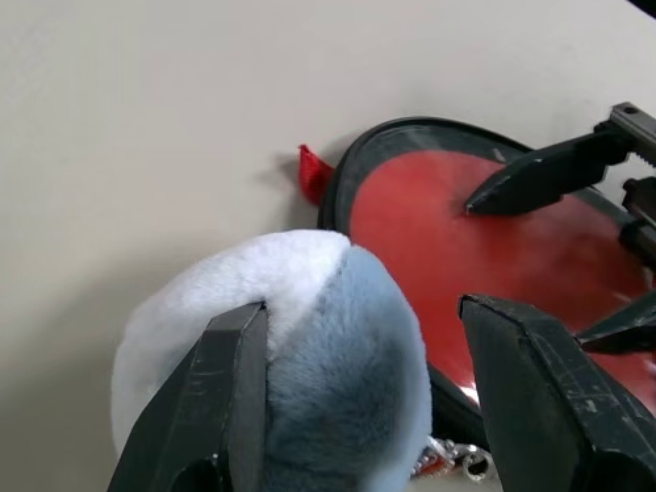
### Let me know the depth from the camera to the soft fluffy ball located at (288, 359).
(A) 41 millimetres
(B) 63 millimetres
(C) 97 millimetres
C

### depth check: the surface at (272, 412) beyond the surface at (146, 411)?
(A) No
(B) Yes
B

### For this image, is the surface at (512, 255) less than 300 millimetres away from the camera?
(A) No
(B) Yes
B

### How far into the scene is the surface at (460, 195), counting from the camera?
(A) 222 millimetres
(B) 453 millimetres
A

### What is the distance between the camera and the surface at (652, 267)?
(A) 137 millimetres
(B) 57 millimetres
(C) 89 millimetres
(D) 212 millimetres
D

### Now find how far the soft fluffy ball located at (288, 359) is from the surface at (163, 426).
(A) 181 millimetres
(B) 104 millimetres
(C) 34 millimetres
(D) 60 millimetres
C

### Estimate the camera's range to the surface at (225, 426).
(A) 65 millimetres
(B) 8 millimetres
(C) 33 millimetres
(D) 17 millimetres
A

